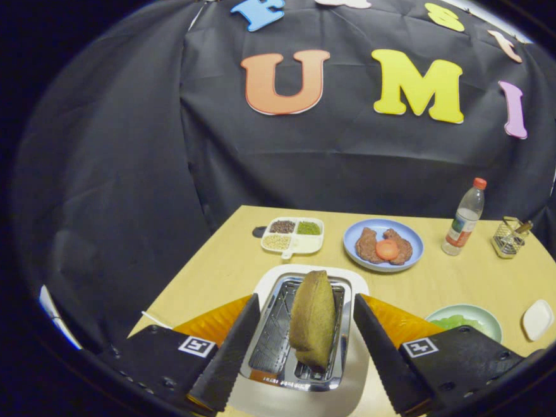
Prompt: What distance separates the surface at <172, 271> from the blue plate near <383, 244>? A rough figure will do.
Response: About 31 inches.

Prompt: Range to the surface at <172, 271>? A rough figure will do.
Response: About 29 inches.

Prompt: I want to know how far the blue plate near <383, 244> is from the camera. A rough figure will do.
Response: About 17 inches.

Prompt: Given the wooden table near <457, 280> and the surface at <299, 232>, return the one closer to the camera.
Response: The wooden table near <457, 280>.

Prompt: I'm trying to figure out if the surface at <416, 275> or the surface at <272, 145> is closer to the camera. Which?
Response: The surface at <416, 275>.

